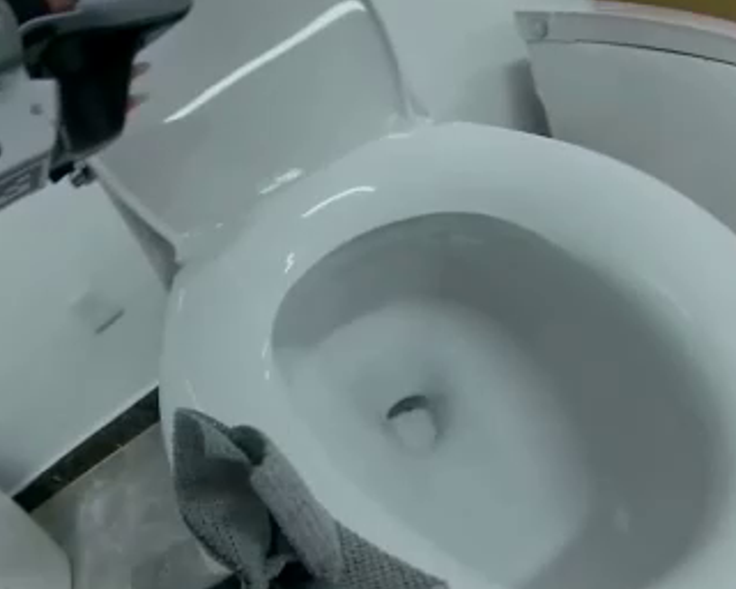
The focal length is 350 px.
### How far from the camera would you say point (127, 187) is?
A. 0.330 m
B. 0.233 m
A.

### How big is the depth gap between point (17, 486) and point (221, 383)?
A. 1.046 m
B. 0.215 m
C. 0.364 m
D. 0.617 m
C.

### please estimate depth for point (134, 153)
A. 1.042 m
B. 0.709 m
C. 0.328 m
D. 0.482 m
C.

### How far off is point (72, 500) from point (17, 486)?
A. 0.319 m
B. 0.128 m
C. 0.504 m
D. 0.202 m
D.

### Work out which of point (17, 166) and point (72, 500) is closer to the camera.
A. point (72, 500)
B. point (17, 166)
B.

